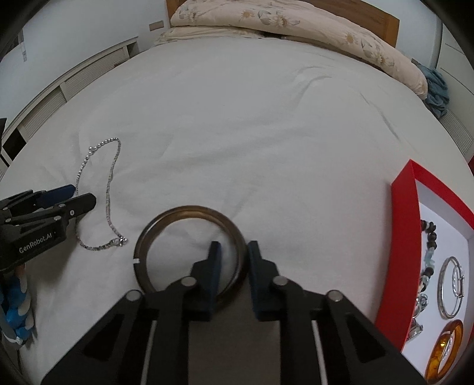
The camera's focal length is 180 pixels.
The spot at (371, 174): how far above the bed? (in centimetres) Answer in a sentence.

Its height is 0.0 cm.

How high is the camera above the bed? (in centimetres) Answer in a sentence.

It's 10.9 cm up.

